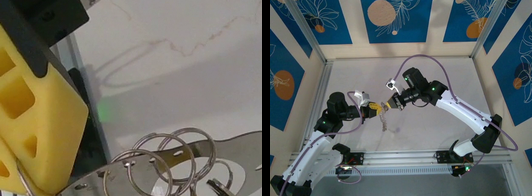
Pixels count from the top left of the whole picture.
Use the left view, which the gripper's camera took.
nearest pick (the point at (x=67, y=48), the point at (x=110, y=100)):
The point at (x=110, y=100)
camera depth of the point at (x=194, y=12):
47.6 cm
the point at (x=14, y=57) depth:
10.3 cm
the point at (x=253, y=123) camera distance:
37.4 cm
line length the point at (x=184, y=14) to the point at (x=110, y=100):
16.5 cm
the point at (x=120, y=104) depth from viewpoint:
47.9 cm
